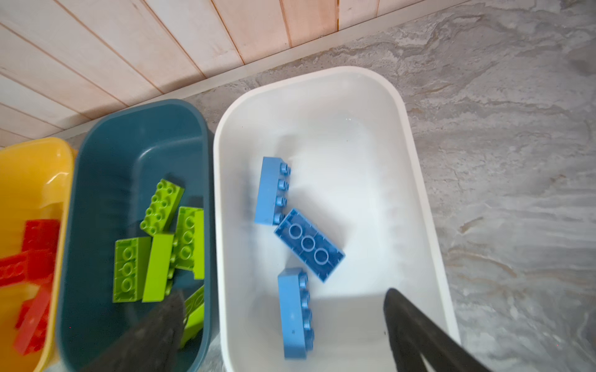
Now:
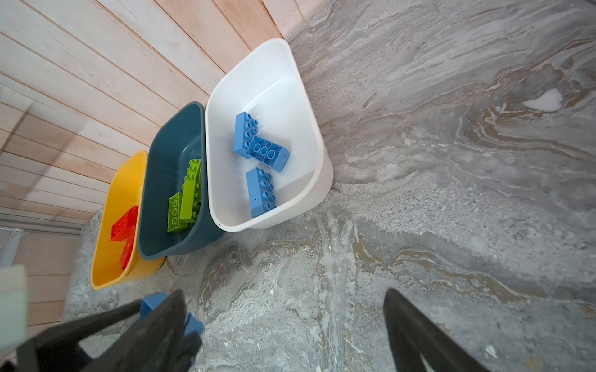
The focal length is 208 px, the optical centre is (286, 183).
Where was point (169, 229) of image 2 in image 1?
[115, 298]
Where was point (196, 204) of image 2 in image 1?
[172, 274]
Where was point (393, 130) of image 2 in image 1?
[498, 286]
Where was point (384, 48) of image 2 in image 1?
[505, 152]
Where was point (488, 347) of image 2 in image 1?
out of view
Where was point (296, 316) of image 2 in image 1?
out of view
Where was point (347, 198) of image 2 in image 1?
hidden
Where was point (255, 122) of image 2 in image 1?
[288, 170]
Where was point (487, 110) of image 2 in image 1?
out of view
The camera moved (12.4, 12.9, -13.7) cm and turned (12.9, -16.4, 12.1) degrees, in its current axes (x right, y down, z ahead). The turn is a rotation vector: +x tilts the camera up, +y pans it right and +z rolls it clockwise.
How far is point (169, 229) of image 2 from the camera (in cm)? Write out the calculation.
Same point in image 1: (115, 298)
Lens distortion: small, but non-square pixels can throw off triangulation
Depth by eye ≈ 38.0 cm
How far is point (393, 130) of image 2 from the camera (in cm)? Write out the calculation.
Same point in image 1: (498, 286)
Lens distortion: small, but non-square pixels can throw off triangulation
Depth by eye ≈ 24.0 cm
